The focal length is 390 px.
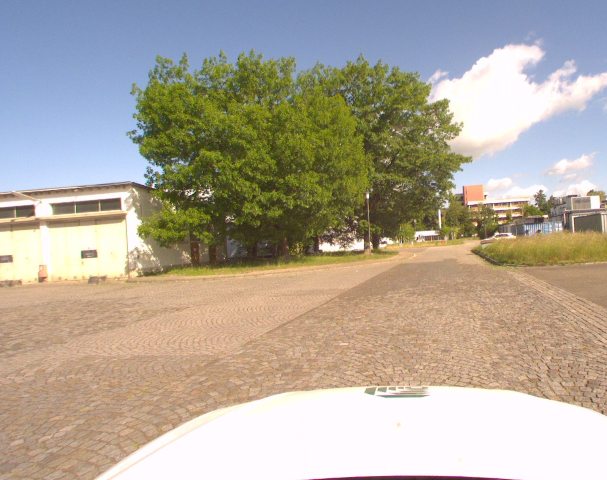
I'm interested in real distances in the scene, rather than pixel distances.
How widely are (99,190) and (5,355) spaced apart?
21.0 meters

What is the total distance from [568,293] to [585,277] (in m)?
3.19

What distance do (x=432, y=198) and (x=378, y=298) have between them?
26.8 meters

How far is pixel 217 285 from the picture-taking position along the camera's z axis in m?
18.5

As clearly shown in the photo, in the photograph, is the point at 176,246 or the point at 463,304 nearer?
the point at 463,304

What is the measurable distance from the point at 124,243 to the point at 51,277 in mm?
5402

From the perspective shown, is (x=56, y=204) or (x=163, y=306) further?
(x=56, y=204)

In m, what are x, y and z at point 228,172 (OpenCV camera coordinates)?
(-3.52, -3.42, 21.36)

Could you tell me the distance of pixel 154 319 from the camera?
32.6 feet

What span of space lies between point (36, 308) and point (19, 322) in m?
3.58

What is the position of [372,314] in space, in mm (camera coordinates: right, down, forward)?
(1437, 1472, 7750)

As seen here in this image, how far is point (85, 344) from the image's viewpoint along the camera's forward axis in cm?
774

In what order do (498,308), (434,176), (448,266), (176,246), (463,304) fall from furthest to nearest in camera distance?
1. (434,176)
2. (176,246)
3. (448,266)
4. (463,304)
5. (498,308)

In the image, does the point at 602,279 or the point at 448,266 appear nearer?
the point at 602,279

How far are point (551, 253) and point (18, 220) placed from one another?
31.7 m

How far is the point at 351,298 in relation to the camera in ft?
33.9

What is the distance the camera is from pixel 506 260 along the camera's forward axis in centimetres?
1852

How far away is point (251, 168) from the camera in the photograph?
22043 millimetres

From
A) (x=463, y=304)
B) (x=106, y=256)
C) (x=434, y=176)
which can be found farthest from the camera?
(x=434, y=176)

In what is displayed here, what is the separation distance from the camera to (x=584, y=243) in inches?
617

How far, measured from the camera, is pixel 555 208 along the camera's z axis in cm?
5101

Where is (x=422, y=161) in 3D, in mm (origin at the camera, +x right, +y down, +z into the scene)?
(10102, -6553, 31429)

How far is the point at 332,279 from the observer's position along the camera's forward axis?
16.8m
